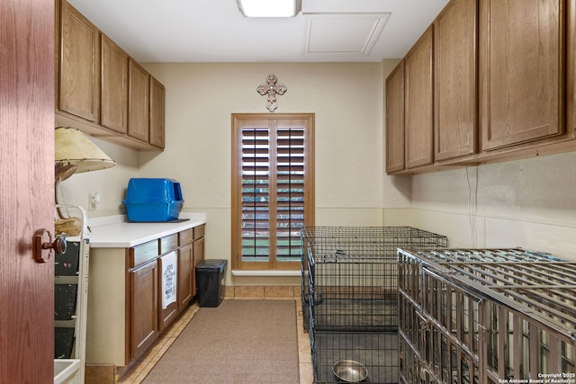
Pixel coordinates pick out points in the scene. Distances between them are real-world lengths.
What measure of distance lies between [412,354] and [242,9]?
2415 millimetres

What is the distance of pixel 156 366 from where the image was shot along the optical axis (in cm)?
207

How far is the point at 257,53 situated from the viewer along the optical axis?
3.15 metres

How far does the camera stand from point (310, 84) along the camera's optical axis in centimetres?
340

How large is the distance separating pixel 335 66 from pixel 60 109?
258 centimetres

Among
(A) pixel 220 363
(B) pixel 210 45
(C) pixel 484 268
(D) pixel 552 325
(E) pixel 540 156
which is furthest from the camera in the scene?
(B) pixel 210 45

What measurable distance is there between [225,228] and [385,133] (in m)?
2.02

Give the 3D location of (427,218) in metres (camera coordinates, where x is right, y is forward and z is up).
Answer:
(1.29, 2.88, -0.24)

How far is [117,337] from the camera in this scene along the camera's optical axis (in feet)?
6.06

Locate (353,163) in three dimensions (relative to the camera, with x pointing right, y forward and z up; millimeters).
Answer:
(720, 3410, 318)

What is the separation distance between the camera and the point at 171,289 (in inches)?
97.0

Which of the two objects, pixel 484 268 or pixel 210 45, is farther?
pixel 210 45

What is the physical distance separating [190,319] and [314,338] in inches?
51.7

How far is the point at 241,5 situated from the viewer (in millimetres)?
2264

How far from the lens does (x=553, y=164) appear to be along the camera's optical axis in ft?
4.86

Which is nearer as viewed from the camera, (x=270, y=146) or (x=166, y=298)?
(x=166, y=298)

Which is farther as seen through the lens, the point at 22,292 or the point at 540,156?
the point at 540,156

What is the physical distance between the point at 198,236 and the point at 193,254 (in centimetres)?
23

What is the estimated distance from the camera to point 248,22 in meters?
2.57

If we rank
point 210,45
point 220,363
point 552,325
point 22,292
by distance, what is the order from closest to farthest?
point 552,325, point 22,292, point 220,363, point 210,45

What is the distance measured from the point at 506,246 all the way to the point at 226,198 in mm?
2562

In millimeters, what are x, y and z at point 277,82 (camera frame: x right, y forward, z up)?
(-113, 3391, 1204)

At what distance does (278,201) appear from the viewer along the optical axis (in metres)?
3.40
